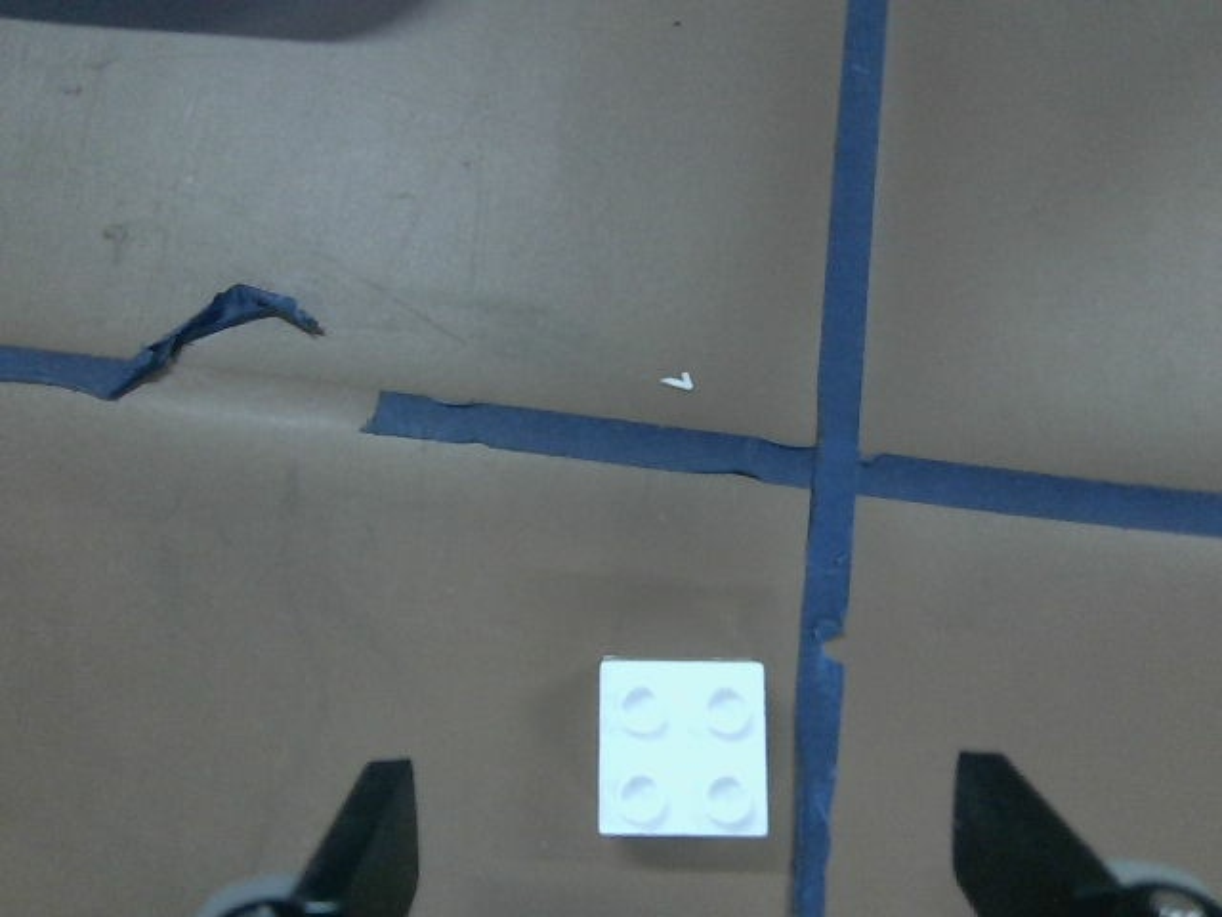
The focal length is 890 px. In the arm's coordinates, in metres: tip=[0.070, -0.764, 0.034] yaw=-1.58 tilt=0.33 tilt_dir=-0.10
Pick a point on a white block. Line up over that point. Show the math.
White block: at (680, 725)
Where the gripper would land: (677, 774)
Gap right in the image: about 0.001 m
Gap up in the image: about 0.009 m
Image right, in the arm's axes = (cos(yaw), sin(yaw)) = (cos(-1.58), sin(-1.58)) = (-0.009, -1.000)
Image up, in the arm's axes = (-sin(yaw), cos(yaw)) = (1.000, -0.009)
Move = gap right * image right + gap up * image up = 0.001 * (-0.009, -1.000) + 0.009 * (1.000, -0.009) = (0.009, -0.001) m
Target = tip + move = (0.070, -0.764) + (0.009, -0.001) = (0.079, -0.765) m
Distance to move = sqrt(0.009^2 + (-0.001)^2) = 0.009 m
Already lined up (within 0.02 m)? 0.009 < 0.02, so yes
